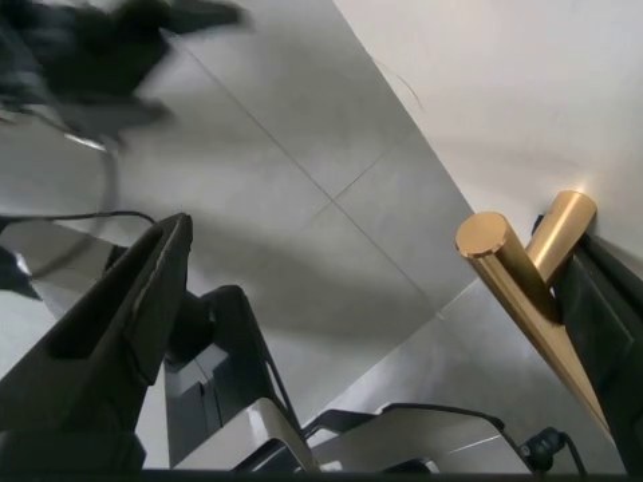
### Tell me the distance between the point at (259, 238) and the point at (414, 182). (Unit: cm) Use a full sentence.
Between the point at (259, 238) and the point at (414, 182), the distance is 26.1 centimetres.

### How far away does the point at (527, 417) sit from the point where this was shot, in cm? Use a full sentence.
The distance from the camera to the point at (527, 417) is 71.5 centimetres.

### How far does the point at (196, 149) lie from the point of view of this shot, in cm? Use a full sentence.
The point at (196, 149) sits 59.2 centimetres from the camera.

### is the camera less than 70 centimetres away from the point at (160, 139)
Yep

